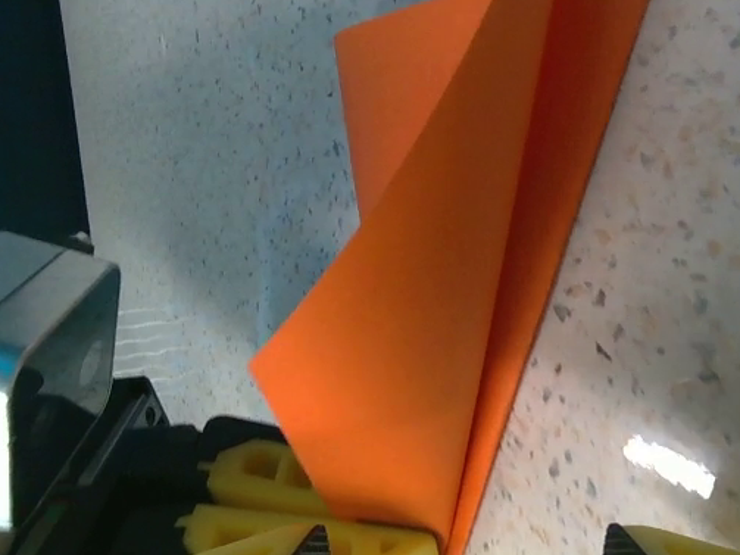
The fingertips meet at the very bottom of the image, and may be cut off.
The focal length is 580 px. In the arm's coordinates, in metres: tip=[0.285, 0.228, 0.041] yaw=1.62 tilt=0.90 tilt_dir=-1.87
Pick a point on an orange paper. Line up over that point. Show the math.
Orange paper: at (480, 90)
Going straight down, the gripper lands at: (600, 490)
Offset right in the picture ≈ -0.008 m
Offset up in the picture ≈ 0.074 m
Picture right, in the arm's axes = (cos(yaw), sin(yaw)) = (cos(1.62), sin(1.62)) = (-0.049, 0.999)
Picture up, in the arm's axes = (-sin(yaw), cos(yaw)) = (-0.999, -0.049)
Move = offset right · picture right + offset up · picture up = -0.008 · (-0.049, 0.999) + 0.074 · (-0.999, -0.049) = (-0.074, -0.012) m
Target = tip + move = (0.285, 0.228) + (-0.074, -0.012) = (0.211, 0.216) m
Length of the move = √((-0.074)² + (-0.012)²) = 0.075 m
Lined up to begin with (within 0.02 m)? 0.075 ≥ 0.02, so no
